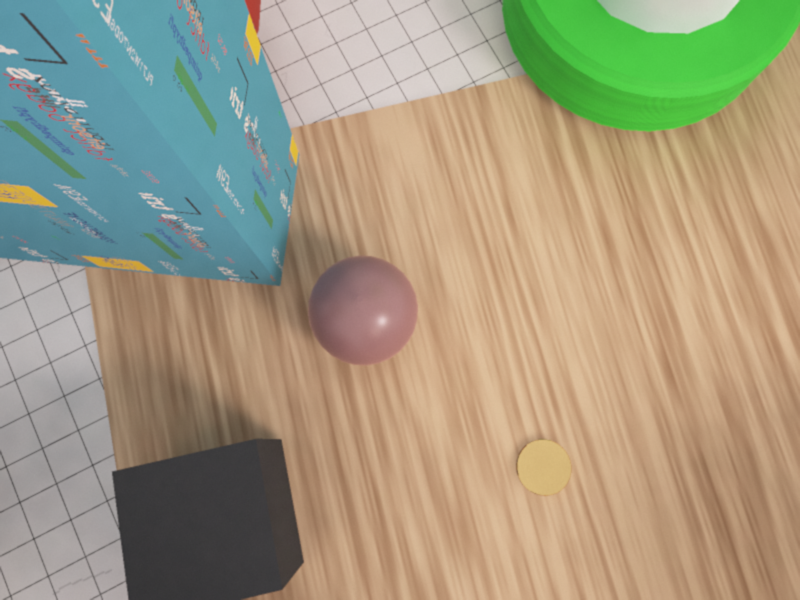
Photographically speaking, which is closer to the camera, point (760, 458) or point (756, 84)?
point (760, 458)

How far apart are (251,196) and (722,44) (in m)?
0.182

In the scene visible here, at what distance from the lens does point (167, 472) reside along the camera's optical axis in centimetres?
20.4

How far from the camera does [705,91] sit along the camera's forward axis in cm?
24.4

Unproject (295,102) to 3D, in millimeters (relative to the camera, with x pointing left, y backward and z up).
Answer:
(44, -280, 84)

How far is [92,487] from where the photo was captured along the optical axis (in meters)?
0.247

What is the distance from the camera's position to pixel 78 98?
120mm

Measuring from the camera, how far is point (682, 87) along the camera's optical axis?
0.797ft

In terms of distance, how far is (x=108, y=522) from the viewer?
245 millimetres

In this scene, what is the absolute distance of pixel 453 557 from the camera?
0.241 m

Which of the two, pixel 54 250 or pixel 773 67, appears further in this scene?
pixel 773 67

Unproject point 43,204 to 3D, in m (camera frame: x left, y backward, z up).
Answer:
(0.101, -0.186, 0.027)

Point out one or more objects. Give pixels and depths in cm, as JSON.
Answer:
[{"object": "ball", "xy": [363, 310], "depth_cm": 22.0}]

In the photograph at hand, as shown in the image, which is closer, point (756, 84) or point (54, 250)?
point (54, 250)

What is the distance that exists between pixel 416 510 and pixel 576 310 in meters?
0.099

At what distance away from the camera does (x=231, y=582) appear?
0.646 ft

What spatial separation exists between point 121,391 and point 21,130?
0.458 feet

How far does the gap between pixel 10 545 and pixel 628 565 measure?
0.227 metres
